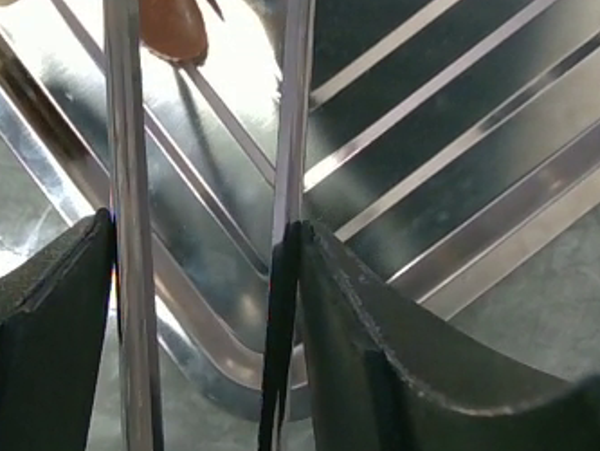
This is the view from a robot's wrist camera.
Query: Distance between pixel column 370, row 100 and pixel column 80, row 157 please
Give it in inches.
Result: 4.1
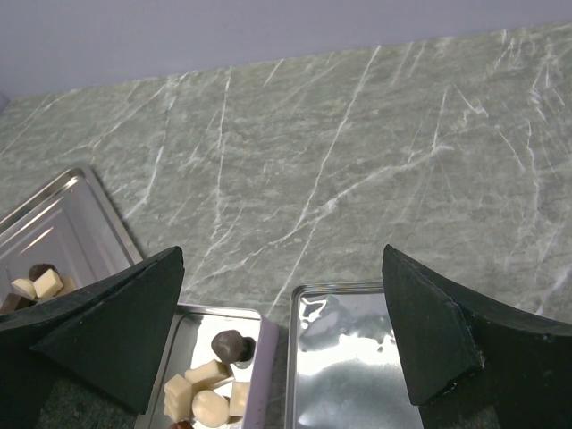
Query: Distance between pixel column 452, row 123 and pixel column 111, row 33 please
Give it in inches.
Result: 21.8
